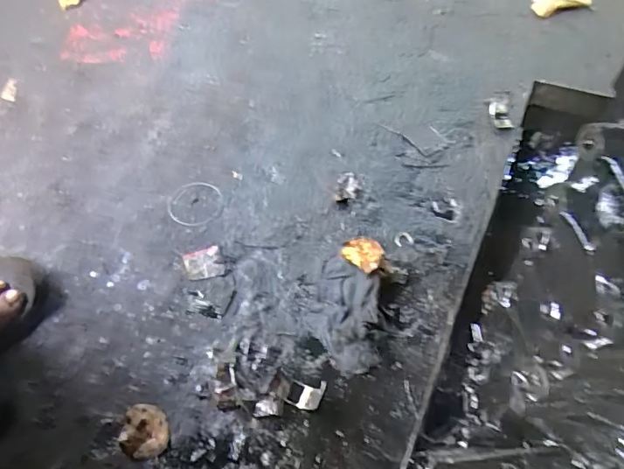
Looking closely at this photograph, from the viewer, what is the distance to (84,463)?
50.7 centimetres

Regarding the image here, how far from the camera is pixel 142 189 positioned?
28.53 inches

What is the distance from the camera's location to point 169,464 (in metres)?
0.507

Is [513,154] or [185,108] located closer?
[513,154]

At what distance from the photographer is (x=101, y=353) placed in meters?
0.582

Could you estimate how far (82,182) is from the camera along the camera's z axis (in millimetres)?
737

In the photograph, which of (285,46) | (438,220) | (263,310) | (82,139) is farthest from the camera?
(285,46)

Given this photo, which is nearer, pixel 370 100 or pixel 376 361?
pixel 376 361

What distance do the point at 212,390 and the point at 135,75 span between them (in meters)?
0.625

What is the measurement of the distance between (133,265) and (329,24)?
0.621 meters

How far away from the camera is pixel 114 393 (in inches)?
21.73

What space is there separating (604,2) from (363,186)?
2.279 feet

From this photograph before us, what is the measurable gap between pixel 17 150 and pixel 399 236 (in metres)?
0.629

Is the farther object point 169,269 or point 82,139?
point 82,139

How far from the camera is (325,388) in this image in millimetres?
549

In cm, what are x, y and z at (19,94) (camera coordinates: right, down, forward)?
(-52.2, -25.0, 87.4)

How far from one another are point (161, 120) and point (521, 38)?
0.694 metres

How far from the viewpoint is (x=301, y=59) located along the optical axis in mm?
912

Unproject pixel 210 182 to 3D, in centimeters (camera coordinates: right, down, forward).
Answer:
(-15.2, -7.8, 73.2)

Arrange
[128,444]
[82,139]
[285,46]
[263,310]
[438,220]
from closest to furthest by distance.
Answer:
[128,444] → [263,310] → [438,220] → [82,139] → [285,46]

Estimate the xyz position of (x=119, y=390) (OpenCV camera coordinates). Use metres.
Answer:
(-0.218, 0.177, 0.554)

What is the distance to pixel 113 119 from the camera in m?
0.823

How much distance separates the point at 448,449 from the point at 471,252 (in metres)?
0.265
